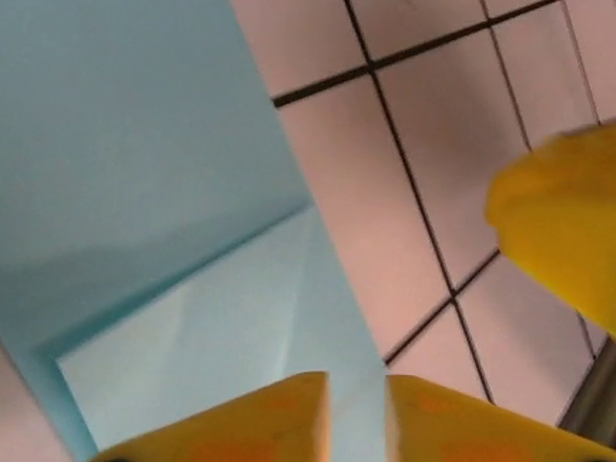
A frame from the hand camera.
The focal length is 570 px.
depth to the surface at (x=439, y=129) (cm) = 23.9
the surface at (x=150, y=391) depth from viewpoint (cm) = 14.9
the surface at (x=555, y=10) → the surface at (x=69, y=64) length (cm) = 29.6
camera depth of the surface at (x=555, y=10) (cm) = 32.6
